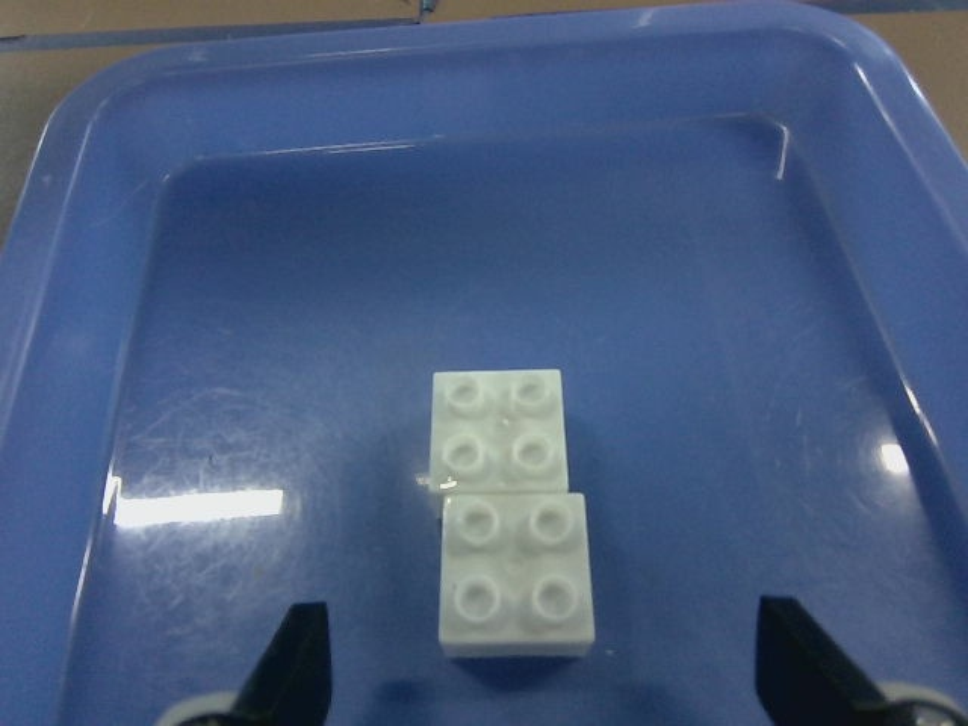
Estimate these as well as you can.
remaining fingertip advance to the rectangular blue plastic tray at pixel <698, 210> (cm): 8.0
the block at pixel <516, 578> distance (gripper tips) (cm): 1.6
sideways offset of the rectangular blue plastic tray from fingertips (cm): right 5.6
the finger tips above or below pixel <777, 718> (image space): above
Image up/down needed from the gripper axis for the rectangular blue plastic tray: up
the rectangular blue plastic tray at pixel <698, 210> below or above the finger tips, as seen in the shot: above
